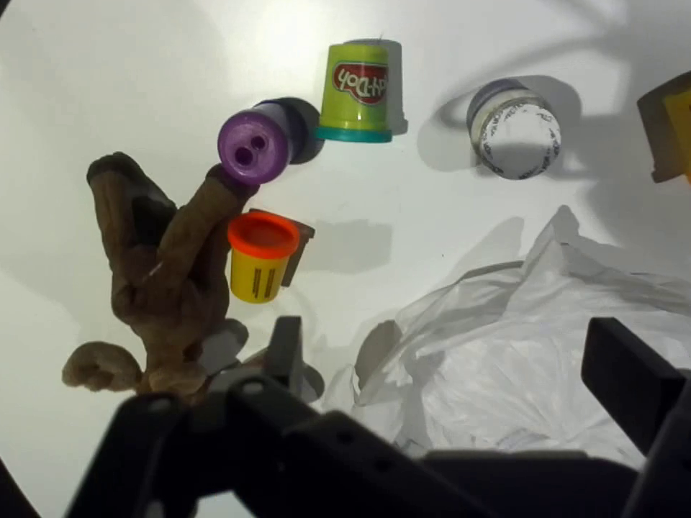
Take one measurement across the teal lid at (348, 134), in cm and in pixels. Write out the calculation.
Real size: about 4.7 cm
Edges: (316, 132), (392, 138)
Size in pixels = sqrt((392 - 316)^2 + (138 - 132)^2) = 76 px
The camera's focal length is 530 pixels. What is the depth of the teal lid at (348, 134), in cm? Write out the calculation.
Depth = focal length * real size / size in pixels = 530 * 4.7 / 76 = 32.8 cm
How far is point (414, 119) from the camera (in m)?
0.353
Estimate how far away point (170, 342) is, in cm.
39.8
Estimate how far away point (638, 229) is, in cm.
36.2
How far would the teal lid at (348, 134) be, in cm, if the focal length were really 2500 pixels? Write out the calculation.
Depth = focal length * real size / size in pixels = 2500 * 4.7 / 76 = 154.6 cm
